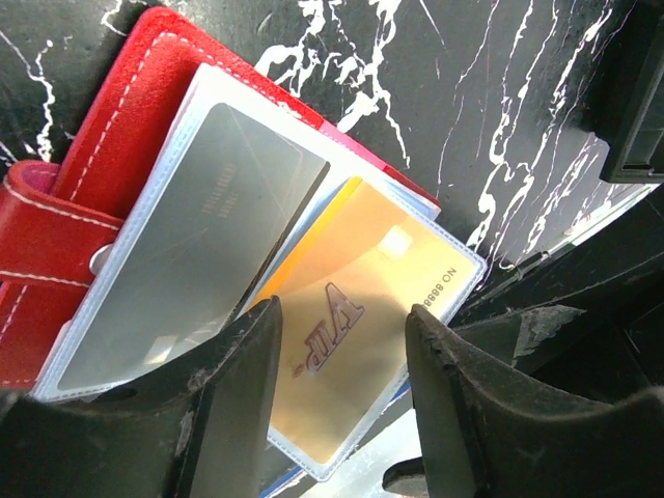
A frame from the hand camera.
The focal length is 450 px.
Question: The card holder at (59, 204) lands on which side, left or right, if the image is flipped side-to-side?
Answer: right

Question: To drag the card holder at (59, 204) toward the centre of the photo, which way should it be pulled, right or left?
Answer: right

